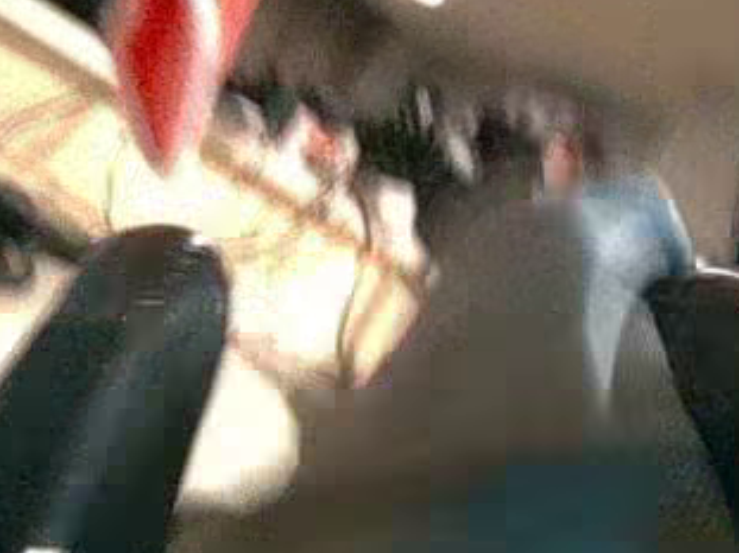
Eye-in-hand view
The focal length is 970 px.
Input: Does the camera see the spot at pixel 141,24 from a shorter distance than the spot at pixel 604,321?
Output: No
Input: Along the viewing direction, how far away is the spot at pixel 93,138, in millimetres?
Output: The estimated depth of the spot at pixel 93,138 from the camera is 1043 mm.
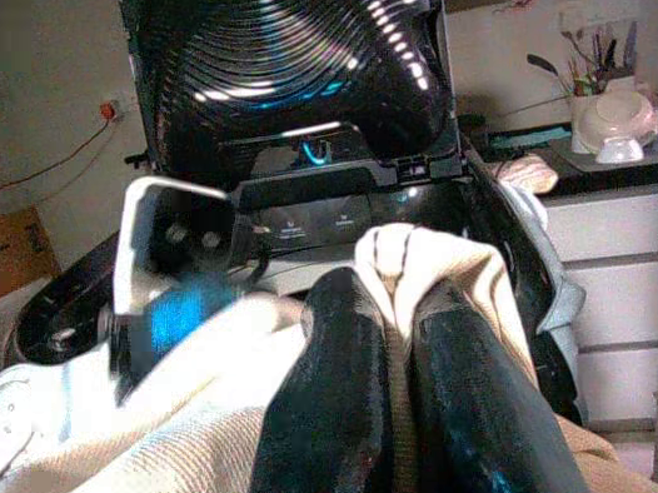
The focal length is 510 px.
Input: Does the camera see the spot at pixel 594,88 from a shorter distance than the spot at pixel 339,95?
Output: No
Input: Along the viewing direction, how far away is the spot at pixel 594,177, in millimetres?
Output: The estimated depth of the spot at pixel 594,177 from the camera is 956 mm.
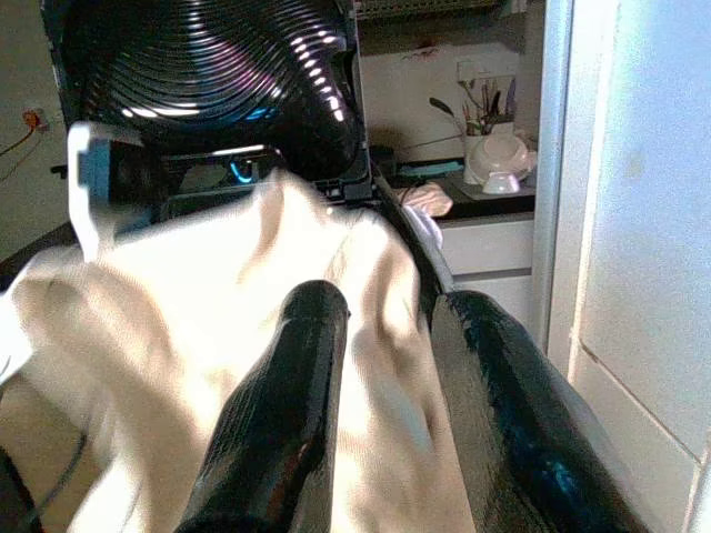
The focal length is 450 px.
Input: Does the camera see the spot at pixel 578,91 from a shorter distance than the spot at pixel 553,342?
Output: Yes
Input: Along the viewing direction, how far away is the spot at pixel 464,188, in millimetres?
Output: The estimated depth of the spot at pixel 464,188 from the camera is 1148 mm.
